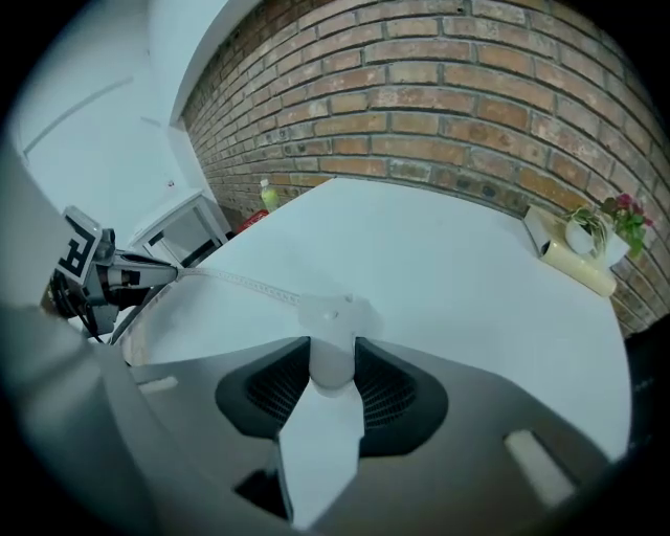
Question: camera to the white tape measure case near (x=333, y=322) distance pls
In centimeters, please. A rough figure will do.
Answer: I'd estimate 12 centimeters.

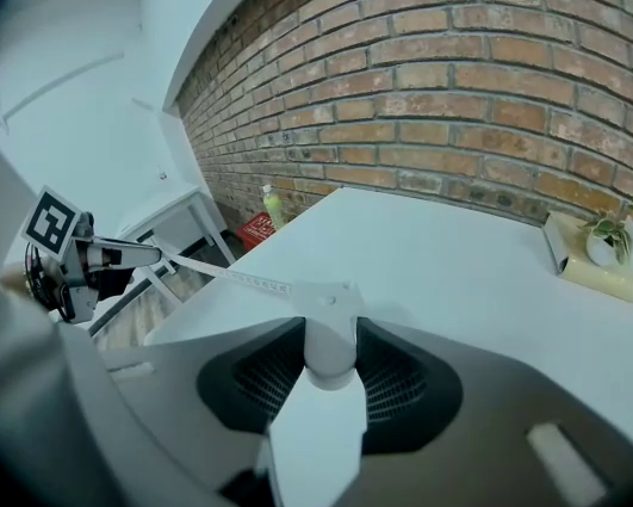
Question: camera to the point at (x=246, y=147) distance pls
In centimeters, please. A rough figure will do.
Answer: I'd estimate 74 centimeters.

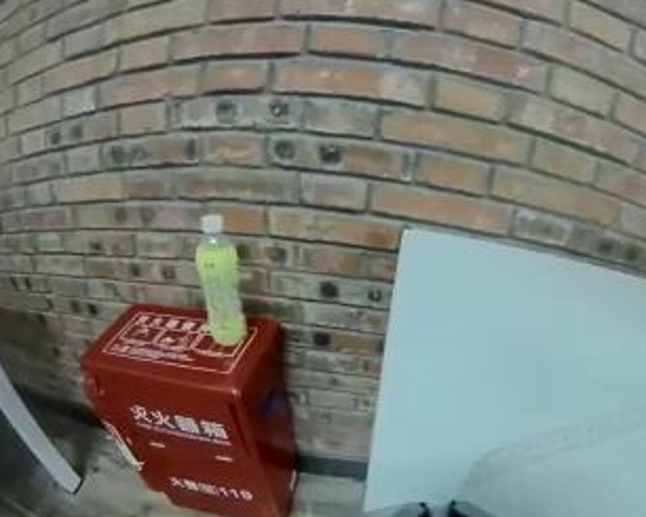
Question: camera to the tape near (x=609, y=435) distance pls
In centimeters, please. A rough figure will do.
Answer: I'd estimate 12 centimeters.

